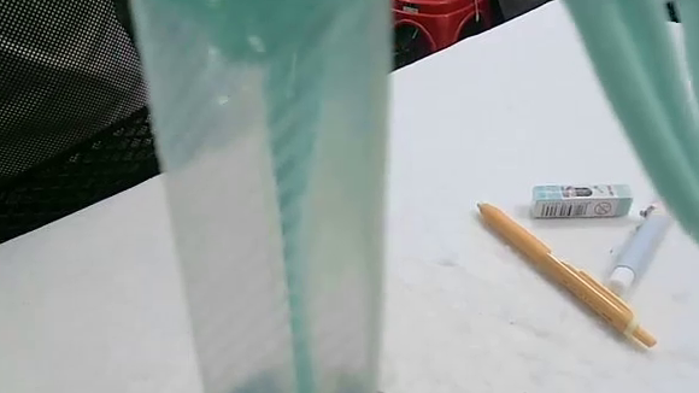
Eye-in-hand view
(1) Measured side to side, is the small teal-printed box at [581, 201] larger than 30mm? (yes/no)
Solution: No
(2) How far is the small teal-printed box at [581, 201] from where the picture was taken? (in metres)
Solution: 0.301m
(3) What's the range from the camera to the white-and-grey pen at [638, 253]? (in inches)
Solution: 11.1in
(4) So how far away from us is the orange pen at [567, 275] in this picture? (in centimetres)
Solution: 27.5cm
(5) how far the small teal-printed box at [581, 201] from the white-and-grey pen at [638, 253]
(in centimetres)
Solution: 4.0cm
